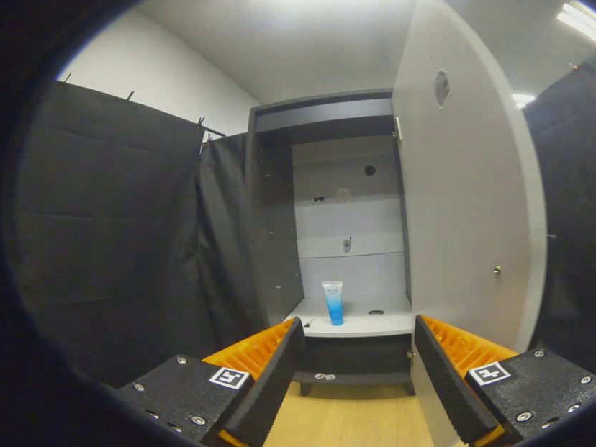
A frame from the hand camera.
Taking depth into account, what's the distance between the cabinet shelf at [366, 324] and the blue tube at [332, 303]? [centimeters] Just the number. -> 10.3
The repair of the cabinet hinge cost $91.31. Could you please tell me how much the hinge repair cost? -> The hinge repair cost $91.31.
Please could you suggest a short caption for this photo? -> Gripper facing an open cabinet
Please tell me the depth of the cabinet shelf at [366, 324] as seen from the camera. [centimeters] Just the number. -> 50.3
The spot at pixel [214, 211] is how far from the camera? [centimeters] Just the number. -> 115.9
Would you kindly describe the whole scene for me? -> A tall cabinet stands open in a room with a pale wall and black curtains on both sides. A blue and white tube stands upright on a white shelf inside it. A gripper with black and orange fingers reaches in from the bottom of the view.
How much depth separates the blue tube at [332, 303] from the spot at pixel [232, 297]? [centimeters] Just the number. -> 56.1
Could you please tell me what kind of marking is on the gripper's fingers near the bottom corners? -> Black-and-white square tags
